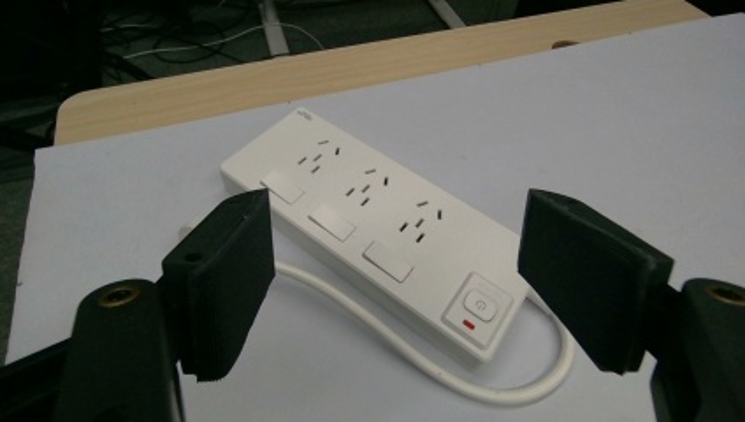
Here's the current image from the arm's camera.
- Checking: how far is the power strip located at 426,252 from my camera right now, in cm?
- The power strip located at 426,252 sits 23.4 cm from the camera.
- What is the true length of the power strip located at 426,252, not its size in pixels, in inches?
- From one end to the other, the power strip located at 426,252 is roughly 8.3 in.
